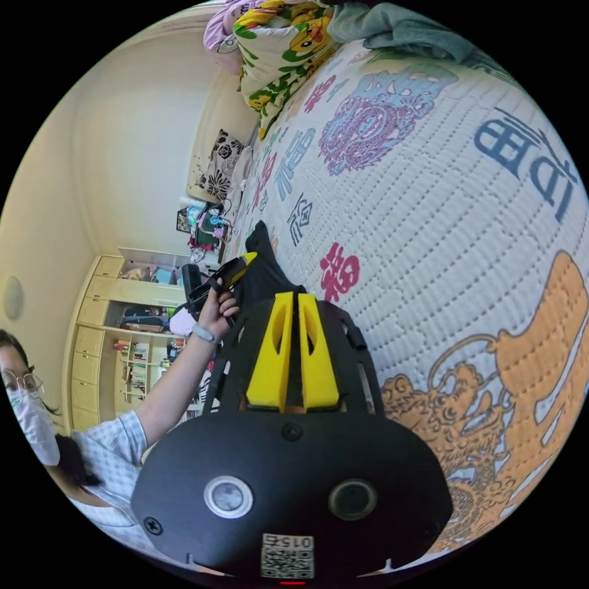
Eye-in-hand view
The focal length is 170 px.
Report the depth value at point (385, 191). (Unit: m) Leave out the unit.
0.13
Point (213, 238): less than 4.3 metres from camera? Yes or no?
yes
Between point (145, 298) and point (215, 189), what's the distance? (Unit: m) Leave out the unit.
2.26
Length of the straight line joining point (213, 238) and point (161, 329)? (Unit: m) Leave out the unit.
1.81
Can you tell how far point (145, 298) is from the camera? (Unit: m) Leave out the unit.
2.39
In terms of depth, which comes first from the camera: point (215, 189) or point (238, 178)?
point (238, 178)
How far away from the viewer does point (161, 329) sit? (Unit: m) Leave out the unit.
2.42
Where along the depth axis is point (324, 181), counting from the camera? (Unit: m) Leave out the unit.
0.21
